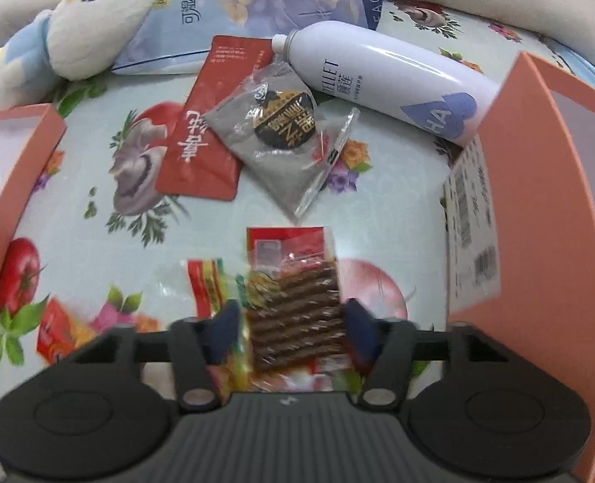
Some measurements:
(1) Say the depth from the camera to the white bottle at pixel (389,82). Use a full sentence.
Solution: From the viewpoint of this photo, the white bottle at pixel (389,82) is 17.6 centimetres away.
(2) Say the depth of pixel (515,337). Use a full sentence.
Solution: From the viewpoint of this photo, pixel (515,337) is 9.0 centimetres away.
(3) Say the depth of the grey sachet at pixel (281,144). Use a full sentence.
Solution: From the viewpoint of this photo, the grey sachet at pixel (281,144) is 18.0 centimetres away.
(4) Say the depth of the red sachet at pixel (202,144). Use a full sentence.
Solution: From the viewpoint of this photo, the red sachet at pixel (202,144) is 19.6 centimetres away.
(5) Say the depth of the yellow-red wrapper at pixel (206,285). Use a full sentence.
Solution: From the viewpoint of this photo, the yellow-red wrapper at pixel (206,285) is 17.2 centimetres away.
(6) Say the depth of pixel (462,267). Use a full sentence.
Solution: From the viewpoint of this photo, pixel (462,267) is 15.3 centimetres away.
